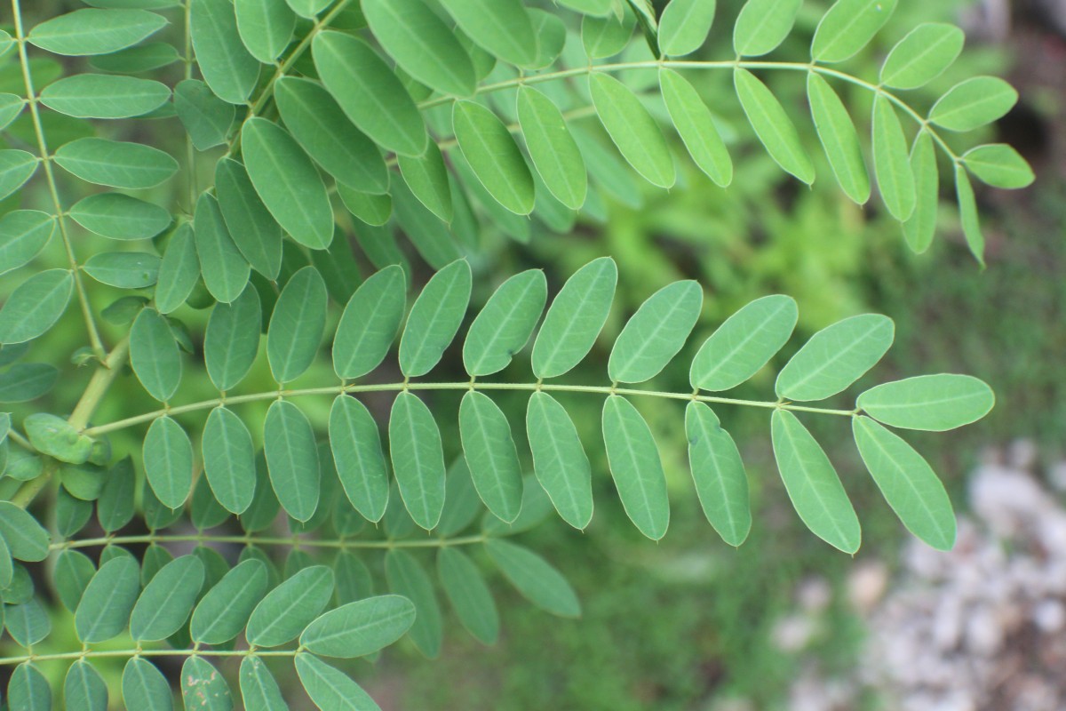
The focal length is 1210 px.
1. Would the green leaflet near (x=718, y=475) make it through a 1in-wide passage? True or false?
true
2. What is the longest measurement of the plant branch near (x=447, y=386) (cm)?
16.6cm
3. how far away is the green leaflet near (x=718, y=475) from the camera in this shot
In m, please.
0.258m
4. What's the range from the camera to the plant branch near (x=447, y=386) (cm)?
25.4cm
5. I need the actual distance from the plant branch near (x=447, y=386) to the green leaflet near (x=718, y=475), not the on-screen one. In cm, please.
6.1cm
